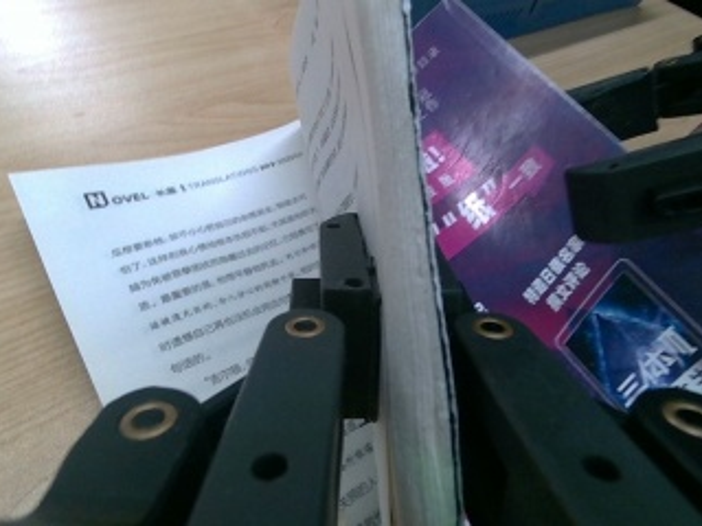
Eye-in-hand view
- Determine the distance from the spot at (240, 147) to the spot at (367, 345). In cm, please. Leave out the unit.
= 12.7
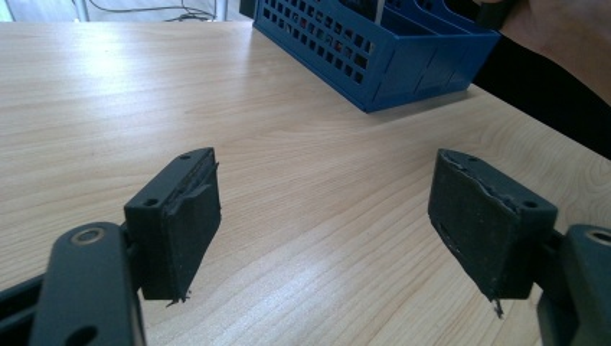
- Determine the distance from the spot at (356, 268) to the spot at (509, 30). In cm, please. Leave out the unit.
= 24.5
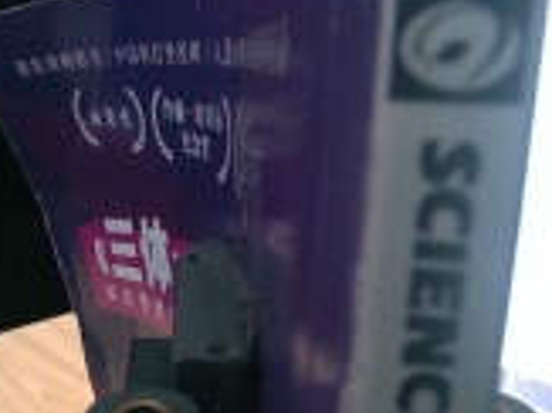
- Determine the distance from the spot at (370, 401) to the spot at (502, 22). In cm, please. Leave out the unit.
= 2.4
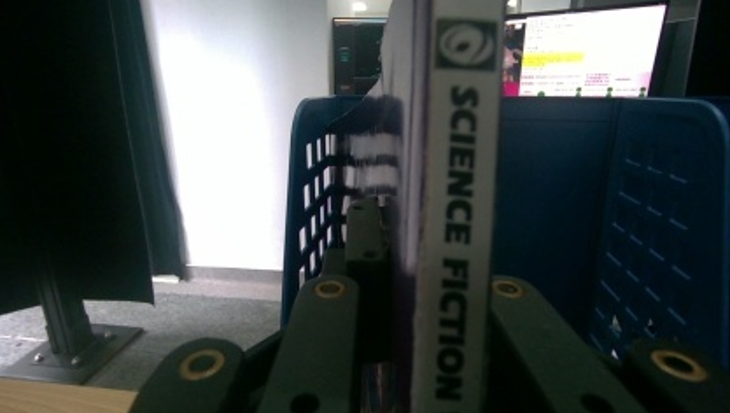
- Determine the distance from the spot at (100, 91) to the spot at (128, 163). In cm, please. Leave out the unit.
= 22.4
